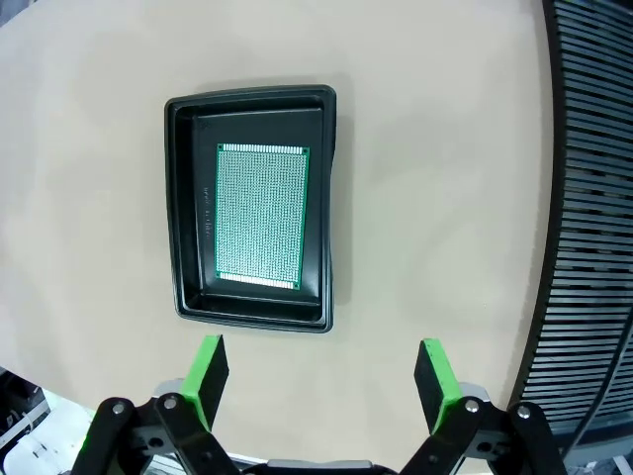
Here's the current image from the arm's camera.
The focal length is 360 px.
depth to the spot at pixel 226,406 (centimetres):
35.4
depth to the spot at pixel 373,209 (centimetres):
27.6
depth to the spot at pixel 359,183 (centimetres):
27.4
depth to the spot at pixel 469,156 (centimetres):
25.2
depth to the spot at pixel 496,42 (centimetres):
22.4
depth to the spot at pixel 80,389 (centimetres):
40.8
